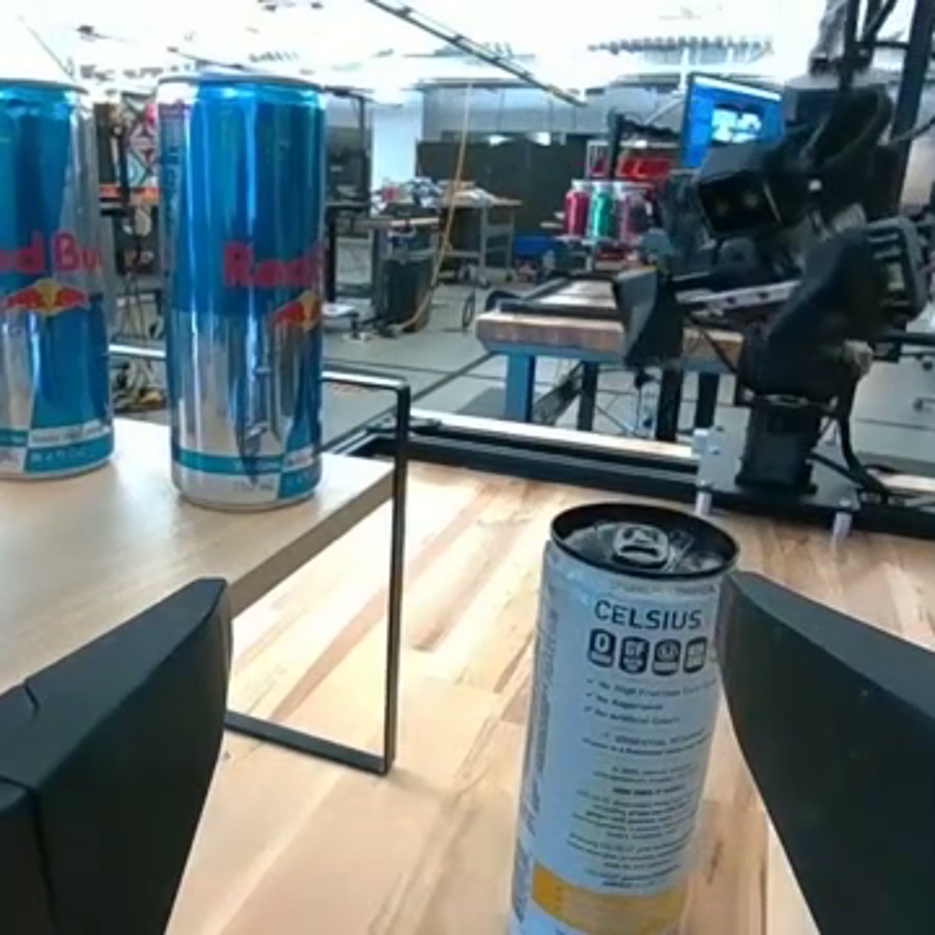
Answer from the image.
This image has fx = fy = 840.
1. For alignment with the blue can at (242, 125), how should the TCP move across and up or down in its own frame?
Left 5.6 cm, then up 6.8 cm.
